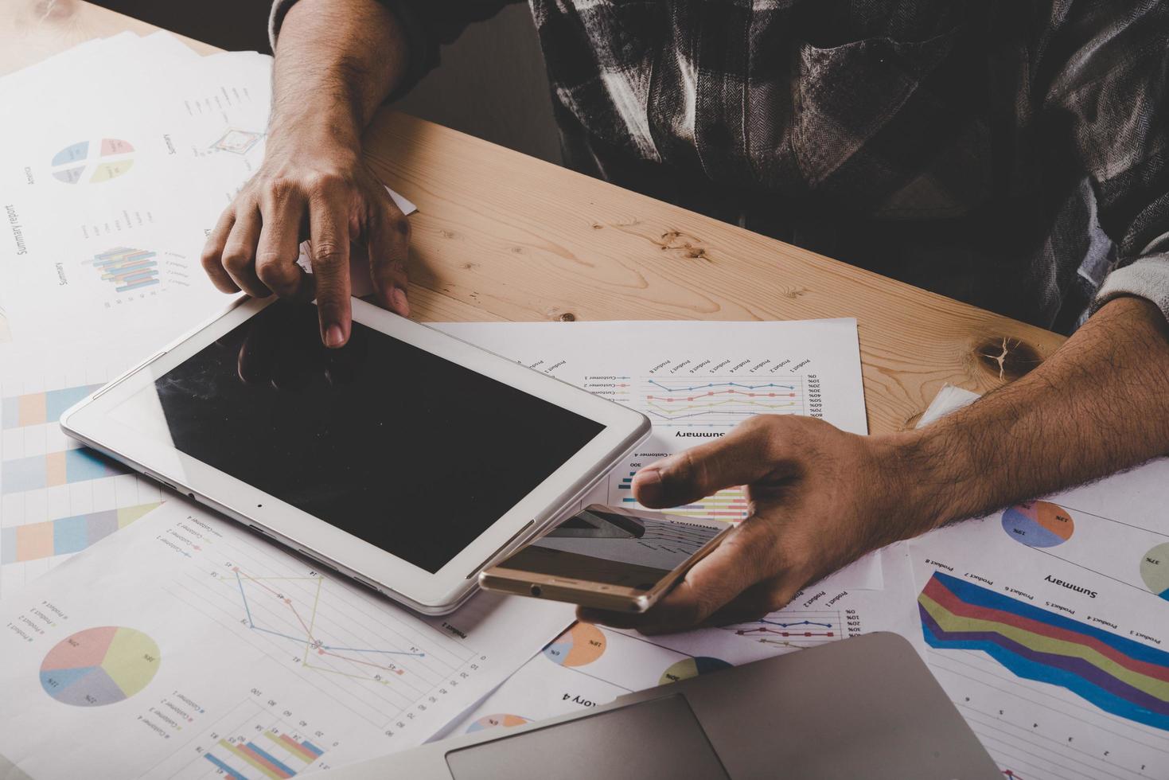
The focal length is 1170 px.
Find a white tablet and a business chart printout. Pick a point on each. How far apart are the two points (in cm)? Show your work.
White tablet: at (360, 443), depth ≈ 58.1 cm
Business chart printout: at (693, 654), depth ≈ 51.6 cm
Offset in the image plane ≈ 18.3 cm
Depth offset = 58.1 − 51.6 = 6.5 cm
Straight-line distance = √(offset in the image plane² + depth offset²) = √(18.3² + 6.5²) = 19.4 cm
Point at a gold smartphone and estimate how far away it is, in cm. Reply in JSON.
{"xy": [608, 558], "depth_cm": 50.2}
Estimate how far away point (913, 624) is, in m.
0.522
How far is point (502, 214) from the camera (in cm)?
76.3
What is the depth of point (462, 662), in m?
0.514
